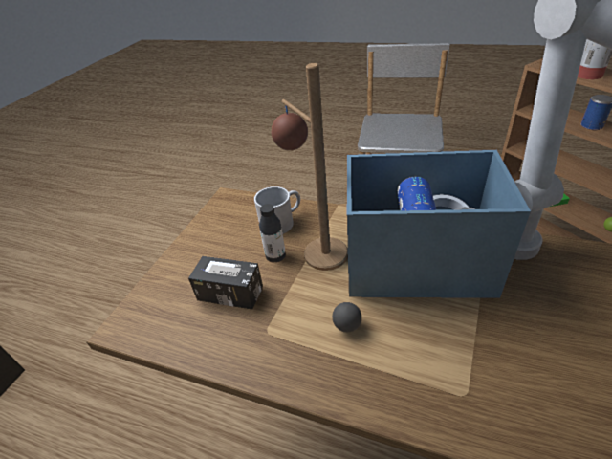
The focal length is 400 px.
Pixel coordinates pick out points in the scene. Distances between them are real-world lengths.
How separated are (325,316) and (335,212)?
33.5 cm

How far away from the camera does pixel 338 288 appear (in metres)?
0.854

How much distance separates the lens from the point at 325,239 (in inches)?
34.90

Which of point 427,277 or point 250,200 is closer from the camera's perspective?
point 427,277

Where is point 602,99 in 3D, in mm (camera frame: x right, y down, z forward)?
(1069, -466, 1442)

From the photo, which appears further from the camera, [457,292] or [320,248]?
[320,248]

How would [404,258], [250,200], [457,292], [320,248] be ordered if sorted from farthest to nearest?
[250,200], [320,248], [457,292], [404,258]

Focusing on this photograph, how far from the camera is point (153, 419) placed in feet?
5.125

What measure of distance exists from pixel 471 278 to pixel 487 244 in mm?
91

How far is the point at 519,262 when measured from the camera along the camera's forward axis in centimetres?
86.8

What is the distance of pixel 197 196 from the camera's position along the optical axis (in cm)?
270.6

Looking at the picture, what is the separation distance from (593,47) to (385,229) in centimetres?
122.5

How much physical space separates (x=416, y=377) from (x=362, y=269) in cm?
21.3

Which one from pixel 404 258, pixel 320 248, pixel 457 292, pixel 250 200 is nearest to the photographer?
pixel 404 258

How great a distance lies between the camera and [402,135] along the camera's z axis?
2165mm

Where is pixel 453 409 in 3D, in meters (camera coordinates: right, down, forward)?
(0.237, 0.289, 0.643)

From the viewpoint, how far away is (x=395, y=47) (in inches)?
83.35

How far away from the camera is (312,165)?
287.6 centimetres

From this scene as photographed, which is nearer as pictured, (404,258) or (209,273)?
(404,258)

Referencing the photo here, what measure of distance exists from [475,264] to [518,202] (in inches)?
5.33

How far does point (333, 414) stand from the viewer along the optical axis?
0.654 m

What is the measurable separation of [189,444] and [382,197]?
1.203 meters

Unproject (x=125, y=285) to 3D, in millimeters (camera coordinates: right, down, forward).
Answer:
(-958, 297, 2128)
